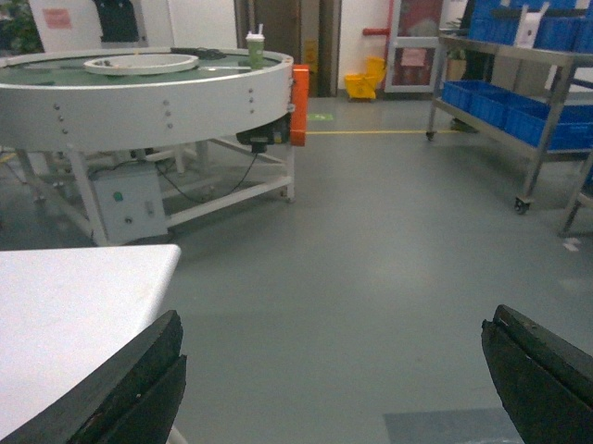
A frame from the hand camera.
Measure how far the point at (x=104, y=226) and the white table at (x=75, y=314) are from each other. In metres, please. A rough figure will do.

1.3m

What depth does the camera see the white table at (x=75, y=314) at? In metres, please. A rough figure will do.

0.5m

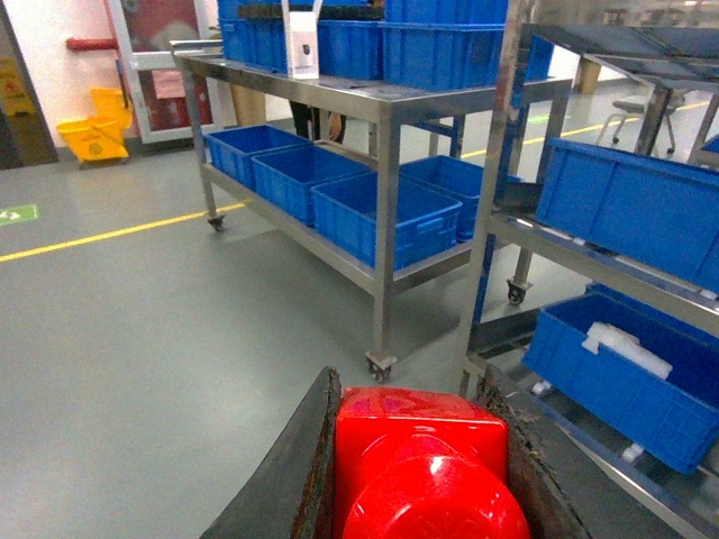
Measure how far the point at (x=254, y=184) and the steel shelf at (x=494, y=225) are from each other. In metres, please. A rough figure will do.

1.2m

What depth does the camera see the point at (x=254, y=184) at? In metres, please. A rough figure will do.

1.9m

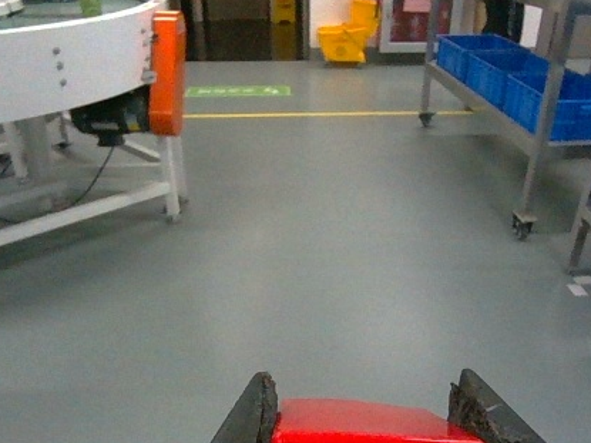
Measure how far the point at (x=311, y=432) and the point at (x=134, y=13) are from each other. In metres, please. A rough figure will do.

2.1m

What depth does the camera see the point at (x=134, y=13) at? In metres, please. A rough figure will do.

2.0m

